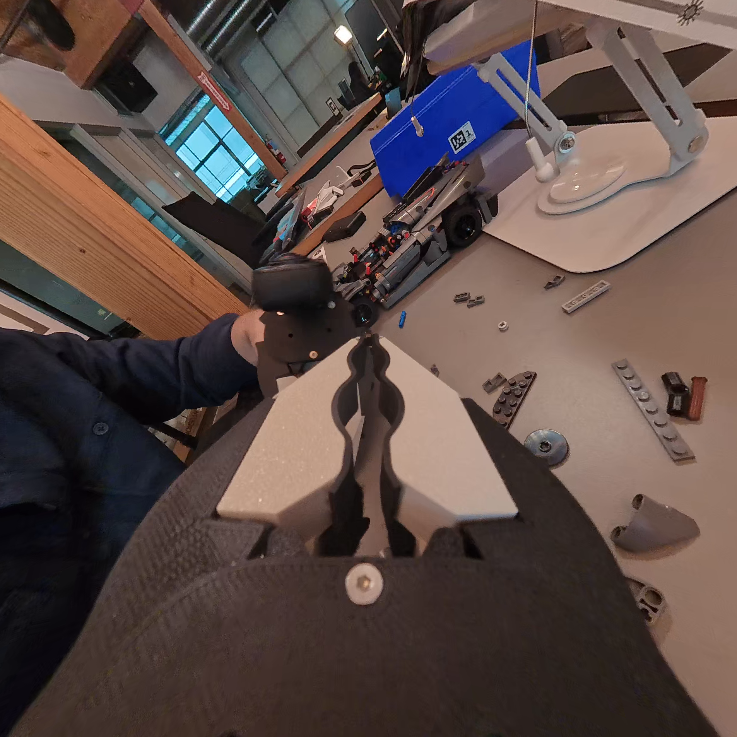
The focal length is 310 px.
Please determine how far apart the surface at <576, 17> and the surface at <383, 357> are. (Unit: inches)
8.6
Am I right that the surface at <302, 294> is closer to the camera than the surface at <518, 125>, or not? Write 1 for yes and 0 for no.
1
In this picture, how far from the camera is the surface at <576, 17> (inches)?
6.6
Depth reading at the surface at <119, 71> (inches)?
165.4
